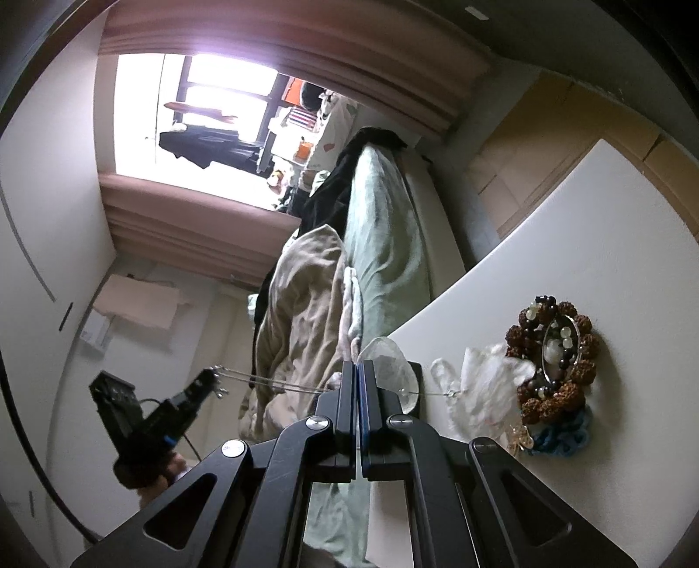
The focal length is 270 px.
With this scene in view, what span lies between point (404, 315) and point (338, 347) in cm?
15.4

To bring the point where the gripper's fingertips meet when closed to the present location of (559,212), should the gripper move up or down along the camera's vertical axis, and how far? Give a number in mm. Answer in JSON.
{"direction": "up", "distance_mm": 115}

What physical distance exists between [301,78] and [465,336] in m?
1.404

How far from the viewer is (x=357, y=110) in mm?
1261

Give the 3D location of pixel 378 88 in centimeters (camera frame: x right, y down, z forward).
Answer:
(12.6, -106.4, 103.6)

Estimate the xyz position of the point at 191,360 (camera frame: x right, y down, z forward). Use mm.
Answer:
(-1476, 543, 2090)

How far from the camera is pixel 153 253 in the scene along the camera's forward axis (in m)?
2.042

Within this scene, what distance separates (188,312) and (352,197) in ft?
6.746

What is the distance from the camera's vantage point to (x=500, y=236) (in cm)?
80.7

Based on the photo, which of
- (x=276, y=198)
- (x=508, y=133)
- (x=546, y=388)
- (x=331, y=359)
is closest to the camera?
(x=546, y=388)

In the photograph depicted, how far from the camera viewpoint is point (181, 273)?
2.296 meters

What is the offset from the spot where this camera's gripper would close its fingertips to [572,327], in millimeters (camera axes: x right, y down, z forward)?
(146, -19, 7)

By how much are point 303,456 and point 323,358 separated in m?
0.517

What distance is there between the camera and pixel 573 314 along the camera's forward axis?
14.0cm

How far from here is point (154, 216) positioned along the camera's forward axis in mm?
1690

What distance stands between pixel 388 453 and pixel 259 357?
1031 mm

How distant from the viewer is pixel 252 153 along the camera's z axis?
1.825 m

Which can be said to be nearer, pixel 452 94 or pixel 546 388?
pixel 546 388

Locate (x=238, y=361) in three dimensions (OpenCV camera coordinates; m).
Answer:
(-1.046, 0.556, 2.258)

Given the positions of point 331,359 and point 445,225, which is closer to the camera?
point 331,359

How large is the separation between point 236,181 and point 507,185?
2133 mm

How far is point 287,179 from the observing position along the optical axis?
7.457ft

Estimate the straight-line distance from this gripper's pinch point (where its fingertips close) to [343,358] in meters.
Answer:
0.407

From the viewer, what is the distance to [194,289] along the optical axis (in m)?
2.313

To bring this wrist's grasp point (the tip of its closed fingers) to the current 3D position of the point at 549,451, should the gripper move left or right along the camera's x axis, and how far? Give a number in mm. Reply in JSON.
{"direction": "right", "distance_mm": 131}

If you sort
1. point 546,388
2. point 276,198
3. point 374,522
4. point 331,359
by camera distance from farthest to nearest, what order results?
point 276,198 → point 331,359 → point 374,522 → point 546,388
